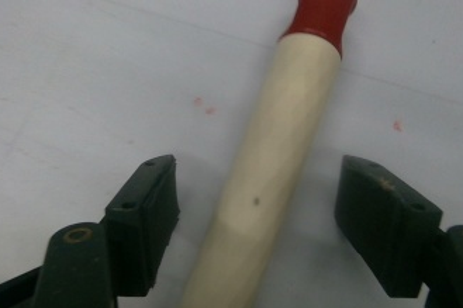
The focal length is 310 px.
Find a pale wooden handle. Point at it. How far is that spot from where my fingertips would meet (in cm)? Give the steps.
Where the fingertips would meet: at (257, 186), depth: about 11.2 cm
Pale wooden handle: at (224, 281), depth: about 9.2 cm
Ahead = object depth - fingertip depth = 9.2 - 11.2 = -2.0 cm
Right of the fingertips: about -1.1 cm
Down from the fingertips: about 2.8 cm
Total distance = sqrt(ahead^2 + right^2 + down^2) = sqrt((-2.0)^2 + (-1.1)^2 + 2.8^2) = 3.6 cm
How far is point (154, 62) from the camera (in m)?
0.126
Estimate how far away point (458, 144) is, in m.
0.115
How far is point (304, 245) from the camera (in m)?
0.107
